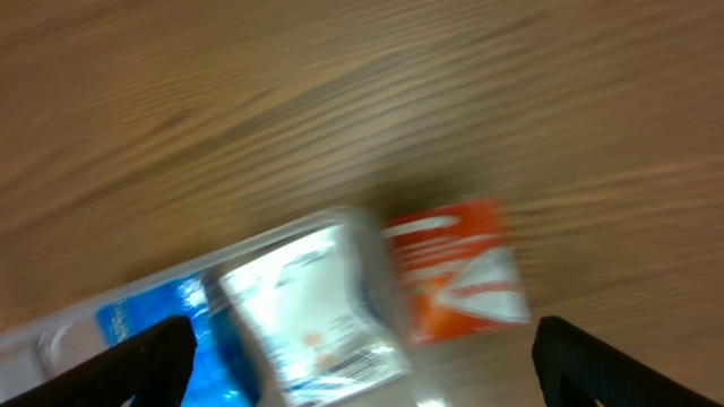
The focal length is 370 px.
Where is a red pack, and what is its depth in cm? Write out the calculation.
Pixel: (460, 286)
Opposite edges: (440, 207), (473, 331)
Apparent span = √((473 − 440)² + (331 − 207)²) = 128 px
True span ≈ 8.3 cm
Distance = focal length × true span / apparent span = 370 × 8.3 / 128 = 24.0 cm
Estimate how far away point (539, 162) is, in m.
0.248
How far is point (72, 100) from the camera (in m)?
0.276
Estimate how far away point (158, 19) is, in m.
0.262
